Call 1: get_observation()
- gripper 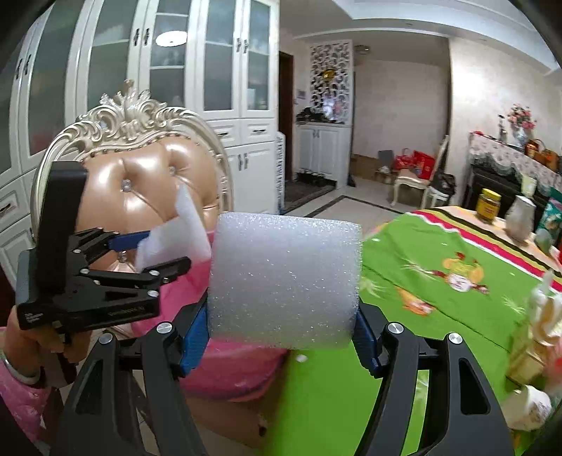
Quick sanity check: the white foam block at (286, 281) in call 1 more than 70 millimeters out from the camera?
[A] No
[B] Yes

B

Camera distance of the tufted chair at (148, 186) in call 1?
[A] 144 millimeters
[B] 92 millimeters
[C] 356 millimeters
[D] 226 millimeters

C

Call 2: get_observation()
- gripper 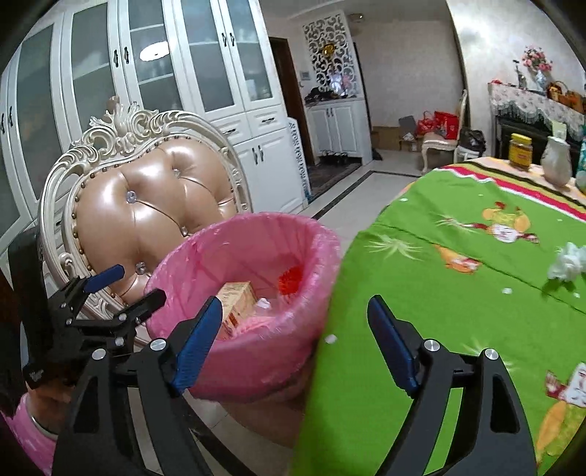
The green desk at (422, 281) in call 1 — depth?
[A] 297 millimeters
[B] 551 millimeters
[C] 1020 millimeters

A

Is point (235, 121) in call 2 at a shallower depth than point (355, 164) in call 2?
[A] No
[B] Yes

B

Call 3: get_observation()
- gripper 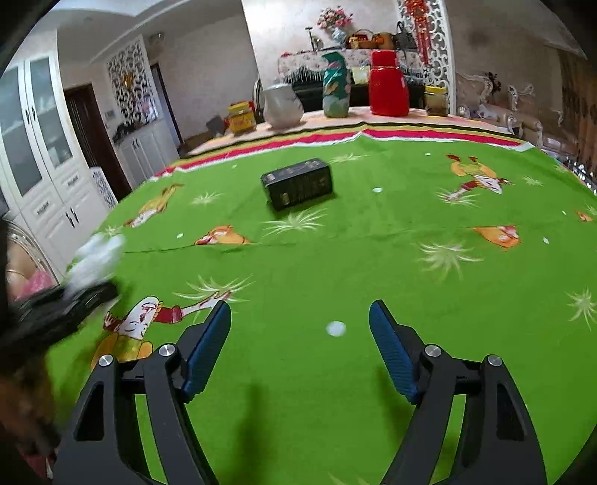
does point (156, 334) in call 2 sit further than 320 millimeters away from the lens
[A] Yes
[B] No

B

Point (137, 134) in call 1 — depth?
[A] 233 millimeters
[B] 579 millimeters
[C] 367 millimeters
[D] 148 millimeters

C

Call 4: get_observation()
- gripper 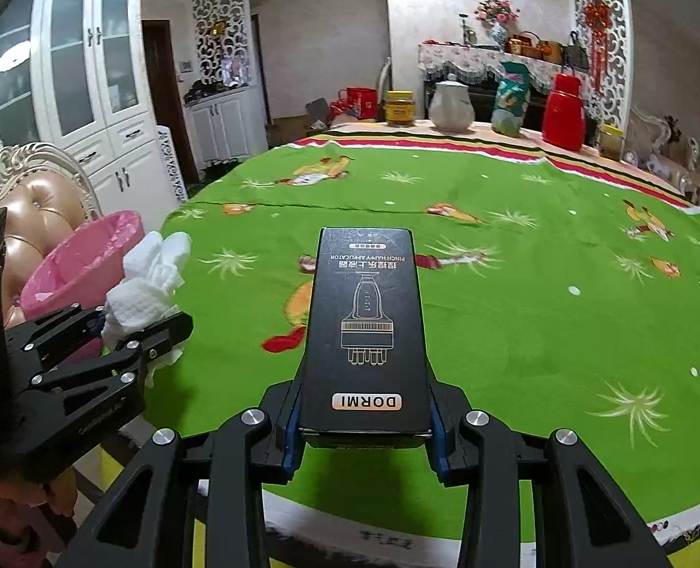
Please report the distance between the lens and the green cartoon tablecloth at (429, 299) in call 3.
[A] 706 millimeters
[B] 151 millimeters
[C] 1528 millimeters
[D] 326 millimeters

B

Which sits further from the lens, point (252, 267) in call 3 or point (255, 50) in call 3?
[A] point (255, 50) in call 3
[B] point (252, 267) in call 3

A

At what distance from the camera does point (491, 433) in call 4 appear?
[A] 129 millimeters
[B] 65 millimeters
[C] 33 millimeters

B

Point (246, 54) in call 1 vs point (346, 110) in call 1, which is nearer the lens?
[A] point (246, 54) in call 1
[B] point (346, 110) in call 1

A

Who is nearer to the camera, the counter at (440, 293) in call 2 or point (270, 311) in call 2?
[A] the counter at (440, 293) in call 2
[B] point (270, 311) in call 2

A

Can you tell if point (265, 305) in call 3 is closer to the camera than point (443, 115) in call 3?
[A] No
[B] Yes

B

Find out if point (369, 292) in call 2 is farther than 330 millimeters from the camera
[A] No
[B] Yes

A

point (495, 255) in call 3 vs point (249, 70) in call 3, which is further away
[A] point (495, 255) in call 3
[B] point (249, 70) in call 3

B

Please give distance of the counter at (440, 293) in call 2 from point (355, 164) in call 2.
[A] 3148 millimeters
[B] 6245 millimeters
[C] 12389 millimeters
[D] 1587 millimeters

A

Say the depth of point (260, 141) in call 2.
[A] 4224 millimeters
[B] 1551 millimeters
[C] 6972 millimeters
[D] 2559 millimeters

B

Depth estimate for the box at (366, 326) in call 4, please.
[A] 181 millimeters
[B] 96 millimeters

B

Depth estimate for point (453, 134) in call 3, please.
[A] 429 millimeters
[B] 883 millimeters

A

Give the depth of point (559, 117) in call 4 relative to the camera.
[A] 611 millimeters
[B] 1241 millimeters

A

